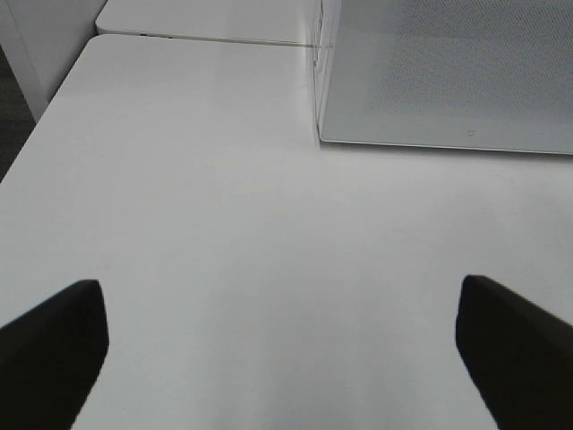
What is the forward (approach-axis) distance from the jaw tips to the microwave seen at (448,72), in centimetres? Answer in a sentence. Moving straight along its axis, the tool tip reaches the level of the microwave seen at (448,72) after 34.0 cm.
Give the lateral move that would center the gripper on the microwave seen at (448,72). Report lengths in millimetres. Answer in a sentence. Measured left/right from the fingertips, the microwave seen at (448,72) sits 162 mm right.
